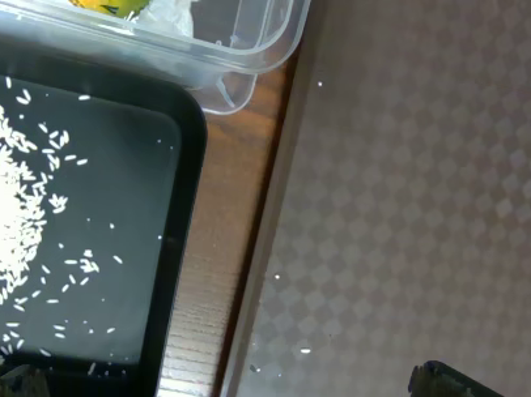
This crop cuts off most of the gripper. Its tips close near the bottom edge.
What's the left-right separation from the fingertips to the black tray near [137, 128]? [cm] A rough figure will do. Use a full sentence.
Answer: The left/right gap between the gripper fingers and the black tray near [137, 128] measures 5 centimeters to the left.
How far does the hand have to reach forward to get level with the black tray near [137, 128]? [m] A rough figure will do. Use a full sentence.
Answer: To be level with the black tray near [137, 128], the gripper must still advance 0.18 meters.
